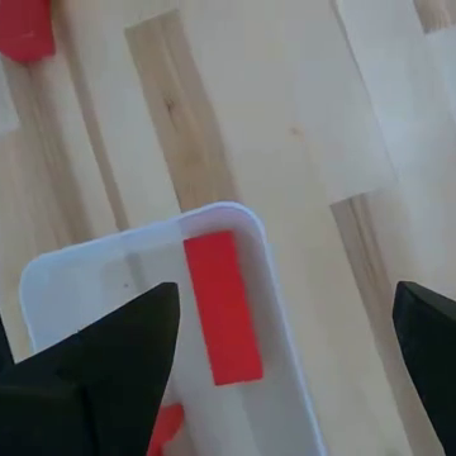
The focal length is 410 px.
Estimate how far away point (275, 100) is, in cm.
26.3
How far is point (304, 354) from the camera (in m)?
0.26
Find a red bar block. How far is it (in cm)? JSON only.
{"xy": [223, 308], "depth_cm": 25.3}
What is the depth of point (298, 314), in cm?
26.2
